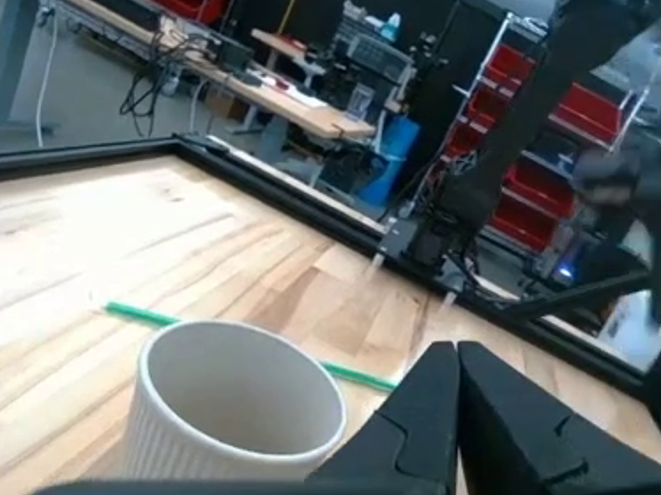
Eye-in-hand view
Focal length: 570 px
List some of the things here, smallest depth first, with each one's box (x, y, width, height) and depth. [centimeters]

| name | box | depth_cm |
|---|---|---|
| white ribbed cup | [120, 322, 226, 157] | 25.5 |
| green stick | [104, 301, 292, 91] | 41.2 |

